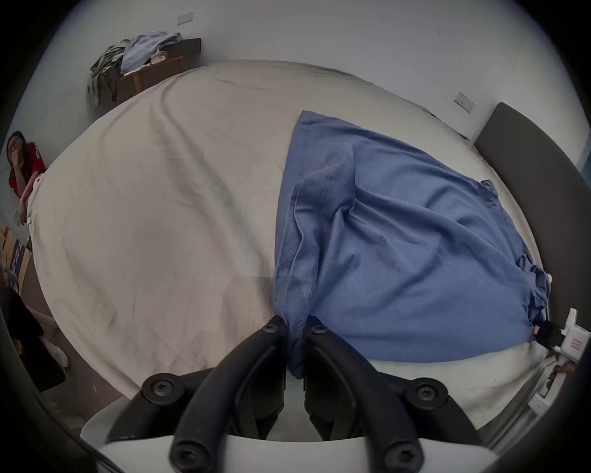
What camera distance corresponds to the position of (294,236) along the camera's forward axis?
0.448ft

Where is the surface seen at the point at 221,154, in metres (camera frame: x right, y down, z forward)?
(-0.083, -0.093, 0.178)

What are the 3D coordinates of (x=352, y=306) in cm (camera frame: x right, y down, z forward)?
(4.6, 5.6, 13.3)

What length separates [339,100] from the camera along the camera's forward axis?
14.49 inches

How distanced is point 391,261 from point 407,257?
2.1 cm

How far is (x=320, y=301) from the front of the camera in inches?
5.18

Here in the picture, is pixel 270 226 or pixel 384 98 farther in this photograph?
pixel 384 98

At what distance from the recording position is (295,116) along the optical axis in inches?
10.14

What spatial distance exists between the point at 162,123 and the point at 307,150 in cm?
25.5

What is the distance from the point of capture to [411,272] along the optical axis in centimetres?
14.3

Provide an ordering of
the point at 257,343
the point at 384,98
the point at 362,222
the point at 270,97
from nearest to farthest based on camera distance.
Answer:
1. the point at 257,343
2. the point at 362,222
3. the point at 270,97
4. the point at 384,98

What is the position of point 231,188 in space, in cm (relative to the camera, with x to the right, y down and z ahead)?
(-5.9, -4.4, 15.6)

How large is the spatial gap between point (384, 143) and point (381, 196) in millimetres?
145

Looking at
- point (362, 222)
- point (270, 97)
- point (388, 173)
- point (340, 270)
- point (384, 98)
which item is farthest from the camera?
point (384, 98)

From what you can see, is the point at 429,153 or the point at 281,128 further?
the point at 429,153

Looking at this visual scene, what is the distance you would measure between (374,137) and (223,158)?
236 millimetres

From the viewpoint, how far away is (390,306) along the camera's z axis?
0.138 metres

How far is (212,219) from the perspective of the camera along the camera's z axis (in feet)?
0.463

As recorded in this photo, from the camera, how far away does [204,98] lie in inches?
11.17

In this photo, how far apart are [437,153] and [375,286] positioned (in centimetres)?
42.4

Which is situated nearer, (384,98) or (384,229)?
(384,229)

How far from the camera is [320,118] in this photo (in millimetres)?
250

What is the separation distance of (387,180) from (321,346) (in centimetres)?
21.2
